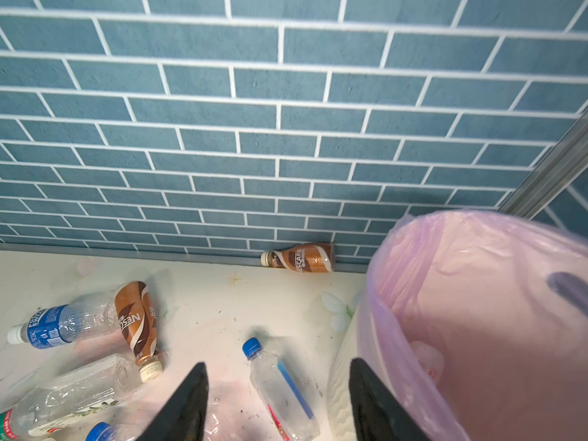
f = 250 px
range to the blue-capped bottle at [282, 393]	38.3 centimeters.
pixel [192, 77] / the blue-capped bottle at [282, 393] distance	45.4 centimeters.
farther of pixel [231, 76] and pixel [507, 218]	Pixel [231, 76].
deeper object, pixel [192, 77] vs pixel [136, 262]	Pixel [136, 262].
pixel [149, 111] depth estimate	35.9 centimeters.
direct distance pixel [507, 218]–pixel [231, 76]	35.9 centimeters.
